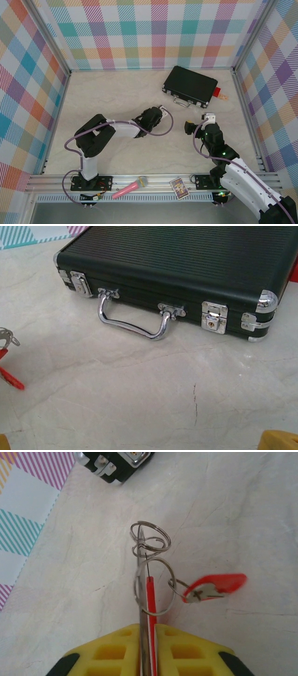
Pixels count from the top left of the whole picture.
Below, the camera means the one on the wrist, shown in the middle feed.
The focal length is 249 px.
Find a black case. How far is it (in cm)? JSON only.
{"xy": [194, 243], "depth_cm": 29.9}
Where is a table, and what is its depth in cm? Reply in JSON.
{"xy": [139, 408], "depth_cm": 25.4}
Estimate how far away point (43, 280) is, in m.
0.446
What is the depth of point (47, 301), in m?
0.406
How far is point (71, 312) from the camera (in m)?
0.372
